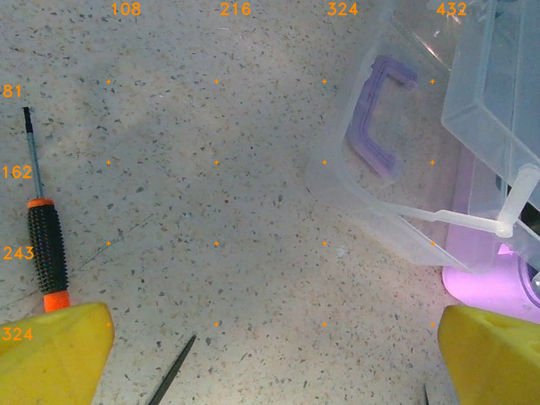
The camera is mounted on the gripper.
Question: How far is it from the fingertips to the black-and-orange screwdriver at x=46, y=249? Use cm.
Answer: 12.3cm

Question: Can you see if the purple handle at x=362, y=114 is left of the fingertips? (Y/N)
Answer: N

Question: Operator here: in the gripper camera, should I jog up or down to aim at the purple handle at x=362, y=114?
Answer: up

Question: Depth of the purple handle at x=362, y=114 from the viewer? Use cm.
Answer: 29.0cm

